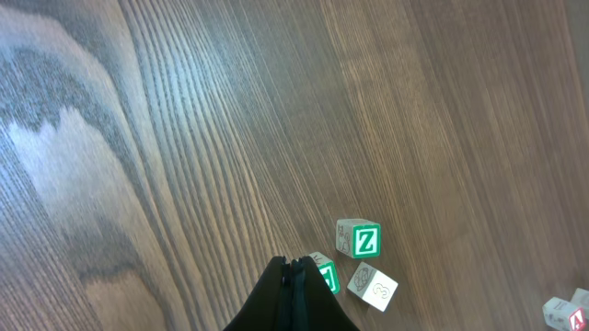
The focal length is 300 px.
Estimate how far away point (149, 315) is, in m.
0.238
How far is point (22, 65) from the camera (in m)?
0.208
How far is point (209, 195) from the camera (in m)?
0.253
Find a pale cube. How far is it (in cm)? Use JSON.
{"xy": [376, 285], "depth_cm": 27.6}
